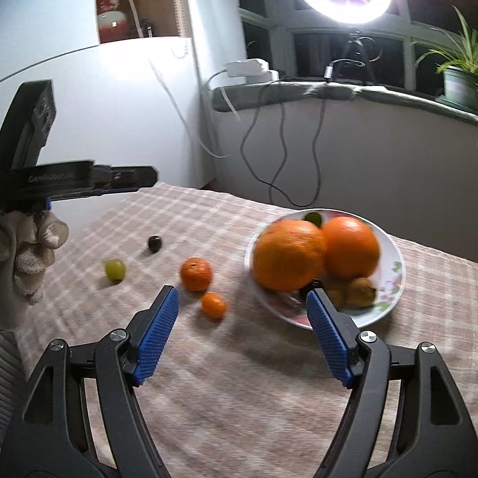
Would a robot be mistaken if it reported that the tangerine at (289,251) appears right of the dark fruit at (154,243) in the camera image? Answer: no
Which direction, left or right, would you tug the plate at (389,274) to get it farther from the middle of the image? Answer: right
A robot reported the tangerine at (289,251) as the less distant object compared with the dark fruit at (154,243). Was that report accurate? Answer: yes
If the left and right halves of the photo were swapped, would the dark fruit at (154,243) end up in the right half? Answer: yes
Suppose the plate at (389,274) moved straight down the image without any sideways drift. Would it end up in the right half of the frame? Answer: yes
